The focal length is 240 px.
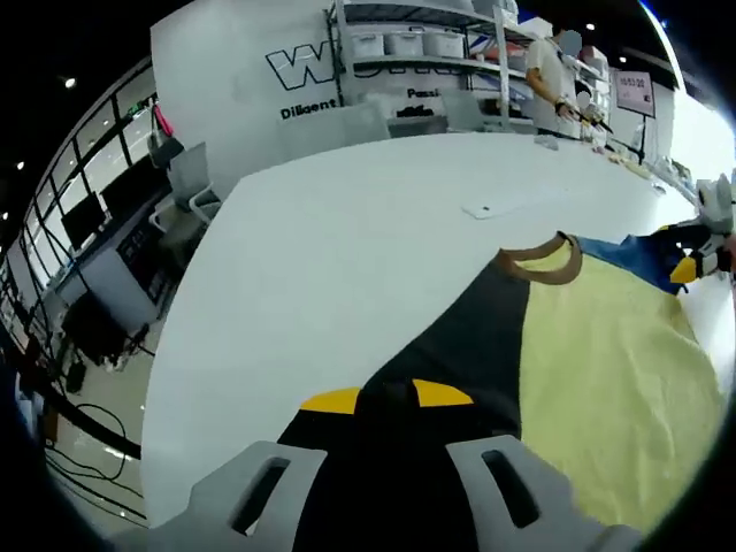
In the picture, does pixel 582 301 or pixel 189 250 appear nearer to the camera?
pixel 582 301

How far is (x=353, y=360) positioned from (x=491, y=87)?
10.710 feet

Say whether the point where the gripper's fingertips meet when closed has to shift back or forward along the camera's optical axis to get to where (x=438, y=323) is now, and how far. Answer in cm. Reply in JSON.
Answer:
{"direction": "forward", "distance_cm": 7.0}

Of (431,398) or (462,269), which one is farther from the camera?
(462,269)

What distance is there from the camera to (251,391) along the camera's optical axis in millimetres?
168

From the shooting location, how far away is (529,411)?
0.124m

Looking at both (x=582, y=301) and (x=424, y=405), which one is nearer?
(x=424, y=405)

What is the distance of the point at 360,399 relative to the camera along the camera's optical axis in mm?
91

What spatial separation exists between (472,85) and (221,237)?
2992 mm

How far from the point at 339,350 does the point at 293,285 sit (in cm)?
10.1

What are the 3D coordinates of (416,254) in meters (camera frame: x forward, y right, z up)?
(0.270, 0.048, 0.024)

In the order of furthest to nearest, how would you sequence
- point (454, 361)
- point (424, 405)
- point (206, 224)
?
point (206, 224) → point (454, 361) → point (424, 405)

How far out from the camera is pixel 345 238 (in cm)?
31.2

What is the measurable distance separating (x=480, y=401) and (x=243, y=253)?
34.6 centimetres

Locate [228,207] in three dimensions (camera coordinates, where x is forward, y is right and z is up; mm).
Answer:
(504, -355, 168)

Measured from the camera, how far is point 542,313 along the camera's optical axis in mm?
180

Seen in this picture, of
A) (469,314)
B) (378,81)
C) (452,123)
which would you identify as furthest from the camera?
(378,81)

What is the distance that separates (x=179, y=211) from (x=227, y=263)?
1.751 meters

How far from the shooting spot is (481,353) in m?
0.166

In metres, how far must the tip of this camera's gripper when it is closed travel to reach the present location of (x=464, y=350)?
0.085

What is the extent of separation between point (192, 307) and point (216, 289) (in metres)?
0.043

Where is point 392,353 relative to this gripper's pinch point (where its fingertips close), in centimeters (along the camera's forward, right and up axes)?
(6.0, 1.7, -1.0)

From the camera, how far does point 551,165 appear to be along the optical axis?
1.660 feet

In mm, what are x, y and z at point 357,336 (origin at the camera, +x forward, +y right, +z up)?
(201, -14, -50)

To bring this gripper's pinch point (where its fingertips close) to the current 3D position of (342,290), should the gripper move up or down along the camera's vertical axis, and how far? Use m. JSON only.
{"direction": "up", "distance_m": 0.036}

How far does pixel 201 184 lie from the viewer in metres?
1.333

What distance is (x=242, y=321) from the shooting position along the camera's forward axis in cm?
22.7
